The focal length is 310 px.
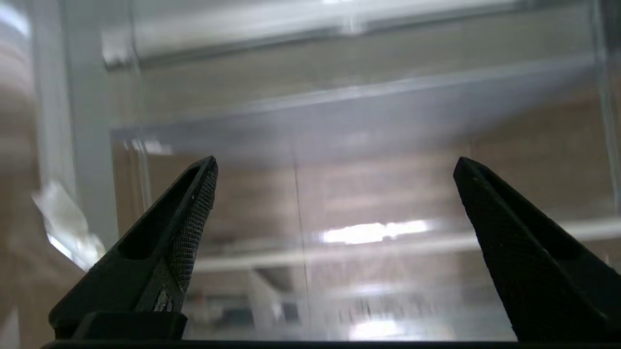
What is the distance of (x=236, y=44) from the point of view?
0.315 meters

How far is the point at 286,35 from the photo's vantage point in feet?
1.046

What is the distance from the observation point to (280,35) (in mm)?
317

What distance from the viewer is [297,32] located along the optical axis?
31.7 cm

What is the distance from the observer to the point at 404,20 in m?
0.310

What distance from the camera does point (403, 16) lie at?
31.0 centimetres
